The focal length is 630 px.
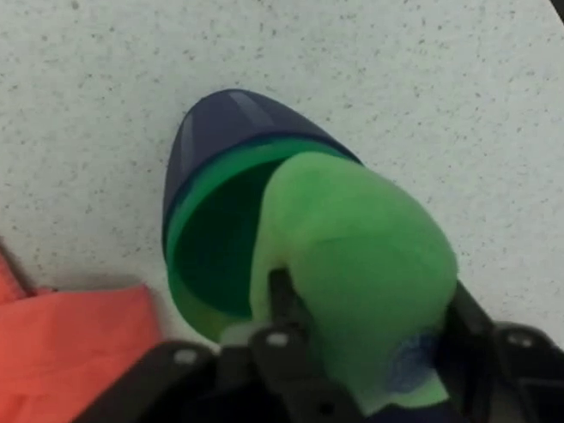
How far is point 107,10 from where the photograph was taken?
24.4 cm

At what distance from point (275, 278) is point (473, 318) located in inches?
1.86

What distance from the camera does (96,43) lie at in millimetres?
249

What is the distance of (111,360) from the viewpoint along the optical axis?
0.280m

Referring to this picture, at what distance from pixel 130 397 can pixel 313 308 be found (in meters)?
0.058

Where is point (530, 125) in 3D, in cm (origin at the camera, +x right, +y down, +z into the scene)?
(12.1, -4.2, 32.0)

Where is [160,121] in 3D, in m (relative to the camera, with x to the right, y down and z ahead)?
(-0.053, -0.039, 0.271)

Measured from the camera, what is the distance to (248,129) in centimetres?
20.5

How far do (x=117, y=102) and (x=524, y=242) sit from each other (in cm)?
23.3

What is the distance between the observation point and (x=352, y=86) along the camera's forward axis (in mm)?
286

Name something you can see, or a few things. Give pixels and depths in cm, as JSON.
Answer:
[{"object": "blue cup", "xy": [230, 122], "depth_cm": 22.0}, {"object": "green plushie", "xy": [356, 240], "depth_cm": 15.3}]

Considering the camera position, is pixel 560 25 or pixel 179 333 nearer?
pixel 560 25

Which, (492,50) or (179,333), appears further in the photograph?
(179,333)

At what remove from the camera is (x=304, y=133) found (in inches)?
7.95

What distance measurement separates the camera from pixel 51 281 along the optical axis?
297mm

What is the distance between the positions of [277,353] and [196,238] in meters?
0.097

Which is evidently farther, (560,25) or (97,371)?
(560,25)

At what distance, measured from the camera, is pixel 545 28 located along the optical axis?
0.968 ft
